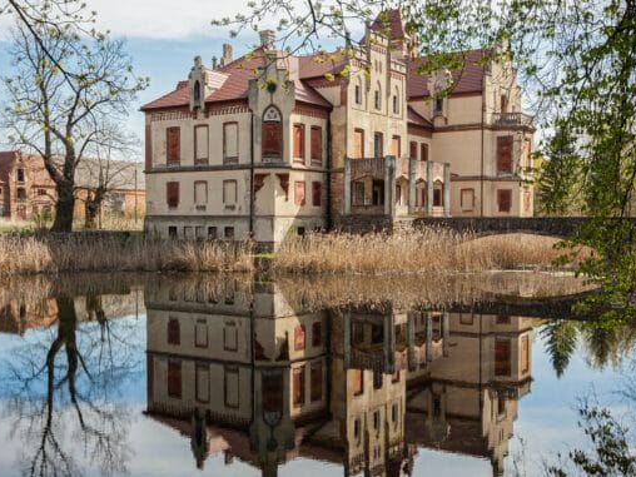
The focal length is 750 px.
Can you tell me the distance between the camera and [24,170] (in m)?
68.0

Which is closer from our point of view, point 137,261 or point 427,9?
point 427,9

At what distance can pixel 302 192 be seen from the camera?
3649cm

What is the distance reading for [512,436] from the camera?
9.81m

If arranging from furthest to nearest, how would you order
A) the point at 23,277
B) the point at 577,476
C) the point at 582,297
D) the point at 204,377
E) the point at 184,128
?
the point at 184,128
the point at 23,277
the point at 582,297
the point at 204,377
the point at 577,476

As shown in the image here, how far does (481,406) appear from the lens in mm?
11595

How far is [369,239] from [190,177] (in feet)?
37.1

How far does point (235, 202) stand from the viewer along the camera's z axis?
36356 millimetres

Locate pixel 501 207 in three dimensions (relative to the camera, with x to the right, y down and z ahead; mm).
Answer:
(11144, -1902, 45435)

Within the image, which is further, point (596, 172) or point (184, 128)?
point (184, 128)

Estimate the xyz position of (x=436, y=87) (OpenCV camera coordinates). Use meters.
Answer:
(6.94, -8.89, 43.99)

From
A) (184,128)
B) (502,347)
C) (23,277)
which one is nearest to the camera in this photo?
(502,347)

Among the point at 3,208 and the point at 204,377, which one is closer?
the point at 204,377

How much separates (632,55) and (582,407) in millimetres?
5385

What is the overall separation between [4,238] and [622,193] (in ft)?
86.4

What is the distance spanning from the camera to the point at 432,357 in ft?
48.5

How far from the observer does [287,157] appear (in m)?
35.5

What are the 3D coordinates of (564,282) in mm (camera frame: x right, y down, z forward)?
(9032, 1609, 27375)

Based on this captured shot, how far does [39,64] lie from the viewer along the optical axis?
745cm

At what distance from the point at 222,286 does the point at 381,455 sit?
1771 cm

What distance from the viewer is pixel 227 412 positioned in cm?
1110

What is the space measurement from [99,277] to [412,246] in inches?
489

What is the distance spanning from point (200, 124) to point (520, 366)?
26876mm
